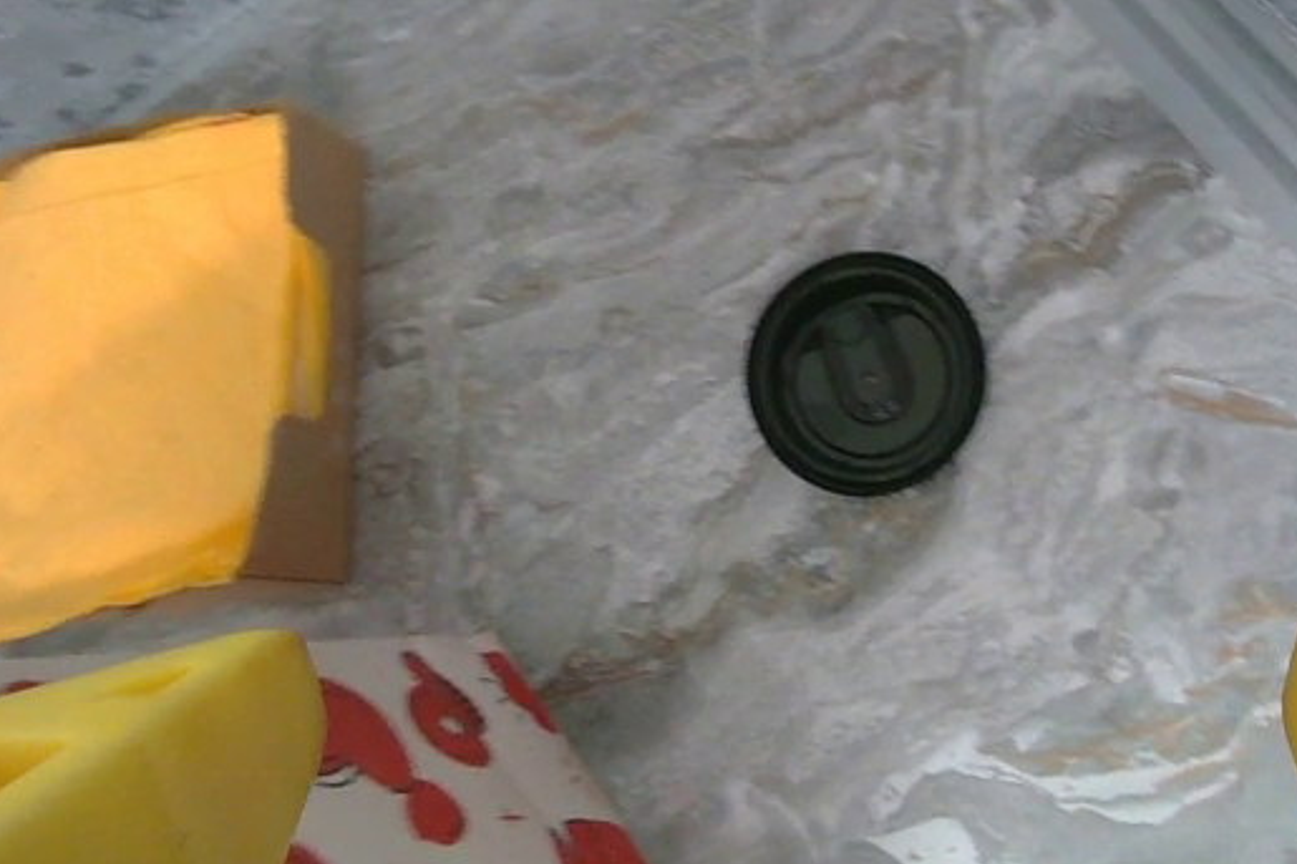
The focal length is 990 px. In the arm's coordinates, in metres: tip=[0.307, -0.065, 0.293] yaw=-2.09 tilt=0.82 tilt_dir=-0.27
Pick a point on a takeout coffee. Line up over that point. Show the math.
Takeout coffee: at (867, 374)
Where the gripper would land: (1006, 653)
Gap right in the image ≈ -0.042 m
Gap up in the image ≈ 0.102 m
Image right, in the arm's axes = (cos(yaw), sin(yaw)) = (cos(-2.09), sin(-2.09)) = (-0.496, -0.868)
Image up, in the arm's axes = (-sin(yaw), cos(yaw)) = (0.868, -0.496)
Move = gap right × image right + gap up × image up = -0.042 × (-0.496, -0.868) + 0.102 × (0.868, -0.496) = (0.109, -0.014) m
Goal = tip + move = (0.307, -0.065) + (0.109, -0.014) = (0.416, -0.079) m
Length of the move = √(0.109² + (-0.014)²) = 0.110 m
Already lined up (within 0.02 m)? 0.110 ≥ 0.02, so no
